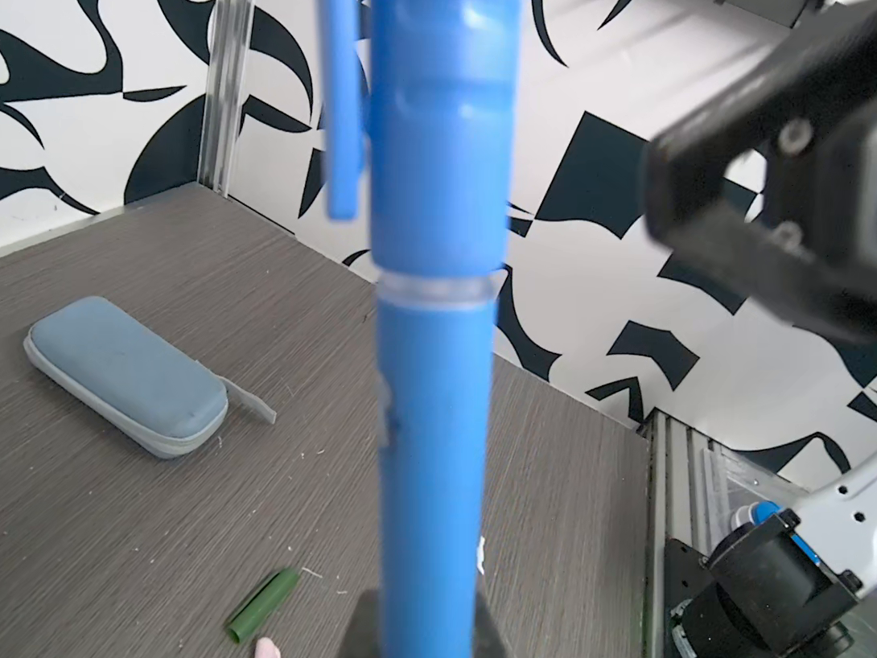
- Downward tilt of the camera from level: 33°
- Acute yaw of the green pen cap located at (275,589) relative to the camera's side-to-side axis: 58°
